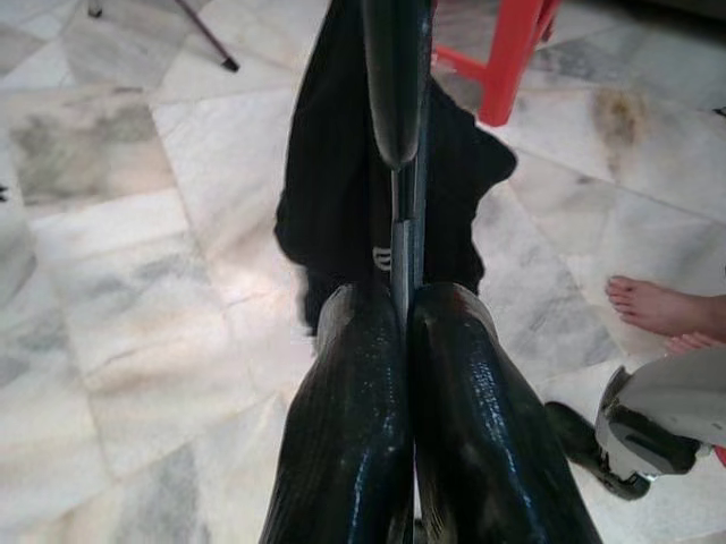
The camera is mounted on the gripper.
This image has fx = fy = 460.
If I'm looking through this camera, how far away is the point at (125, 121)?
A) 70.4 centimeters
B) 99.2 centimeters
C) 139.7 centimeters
B
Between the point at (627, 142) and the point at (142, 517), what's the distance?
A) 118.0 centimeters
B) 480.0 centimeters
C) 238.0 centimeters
A
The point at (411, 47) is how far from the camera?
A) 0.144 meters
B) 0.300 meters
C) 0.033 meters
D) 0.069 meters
D
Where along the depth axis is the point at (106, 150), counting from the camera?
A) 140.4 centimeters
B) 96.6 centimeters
B
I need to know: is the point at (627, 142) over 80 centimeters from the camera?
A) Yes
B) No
A
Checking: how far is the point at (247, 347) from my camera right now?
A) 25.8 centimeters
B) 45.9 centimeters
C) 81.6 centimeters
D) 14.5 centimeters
C
